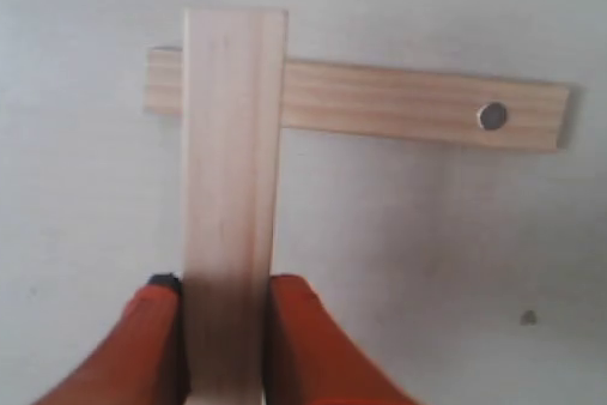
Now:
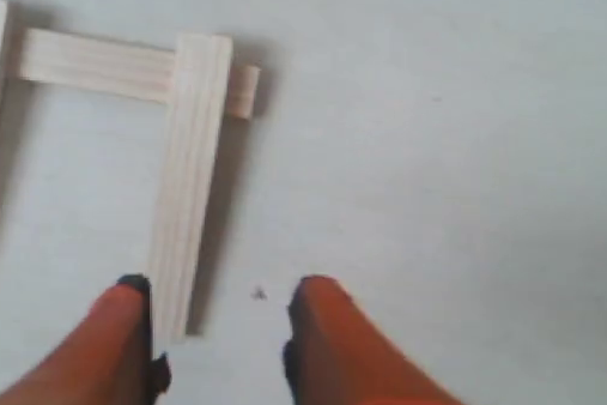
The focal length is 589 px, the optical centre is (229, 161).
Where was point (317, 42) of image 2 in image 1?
out of view
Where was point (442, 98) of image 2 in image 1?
out of view
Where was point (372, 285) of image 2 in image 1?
out of view
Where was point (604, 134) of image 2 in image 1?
out of view
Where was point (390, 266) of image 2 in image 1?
out of view
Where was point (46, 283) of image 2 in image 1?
hidden
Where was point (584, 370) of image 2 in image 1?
out of view
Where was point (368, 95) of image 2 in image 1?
out of view
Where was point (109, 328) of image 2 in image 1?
on the gripper
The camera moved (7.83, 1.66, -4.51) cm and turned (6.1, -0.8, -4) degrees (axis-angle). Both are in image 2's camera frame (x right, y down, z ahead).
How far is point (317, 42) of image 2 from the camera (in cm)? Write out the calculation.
Match in image 1: out of view, so can't triangulate
Depth: about 18.9 cm
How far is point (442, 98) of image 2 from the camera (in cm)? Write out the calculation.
Match in image 1: out of view, so can't triangulate
Depth: about 18.9 cm
